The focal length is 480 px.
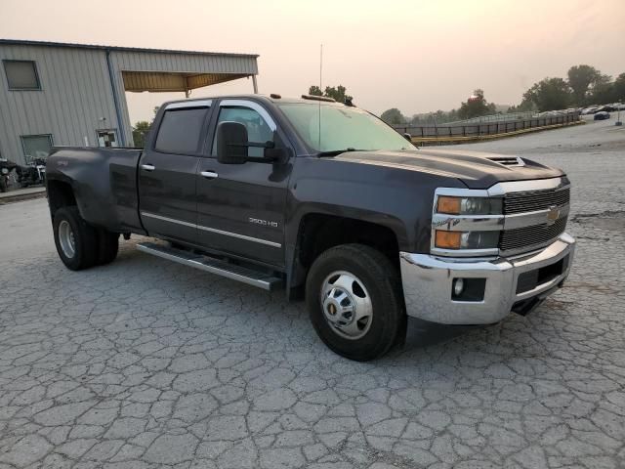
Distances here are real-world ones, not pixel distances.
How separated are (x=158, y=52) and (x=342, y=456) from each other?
77.8 feet

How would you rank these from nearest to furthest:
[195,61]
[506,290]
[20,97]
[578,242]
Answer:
[506,290] < [578,242] < [20,97] < [195,61]

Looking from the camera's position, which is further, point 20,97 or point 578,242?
point 20,97

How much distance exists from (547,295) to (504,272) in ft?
2.26

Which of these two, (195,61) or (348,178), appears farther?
(195,61)

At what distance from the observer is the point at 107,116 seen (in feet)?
73.3

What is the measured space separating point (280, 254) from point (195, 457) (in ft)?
5.35

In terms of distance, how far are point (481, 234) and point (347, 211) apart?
33.8 inches

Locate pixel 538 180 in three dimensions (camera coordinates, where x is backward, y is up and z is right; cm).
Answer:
(-315, 35, 147)

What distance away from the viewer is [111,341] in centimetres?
388

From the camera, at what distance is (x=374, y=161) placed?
3.28m

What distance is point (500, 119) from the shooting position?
235 ft

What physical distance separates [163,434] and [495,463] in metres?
1.74

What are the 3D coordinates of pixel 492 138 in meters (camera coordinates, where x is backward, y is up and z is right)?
(-42.62, 8.50, 15.92)

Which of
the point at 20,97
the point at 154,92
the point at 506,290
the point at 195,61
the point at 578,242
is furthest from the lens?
the point at 154,92

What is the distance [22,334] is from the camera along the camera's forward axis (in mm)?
4098

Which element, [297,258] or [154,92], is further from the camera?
[154,92]

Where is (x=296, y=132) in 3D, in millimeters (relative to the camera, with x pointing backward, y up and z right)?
(-3705, 784, -124)

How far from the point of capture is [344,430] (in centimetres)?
264

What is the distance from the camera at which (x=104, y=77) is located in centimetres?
2184

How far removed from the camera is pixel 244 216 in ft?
12.8

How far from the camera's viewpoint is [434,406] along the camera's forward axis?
283 centimetres

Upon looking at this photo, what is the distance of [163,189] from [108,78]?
20.2m
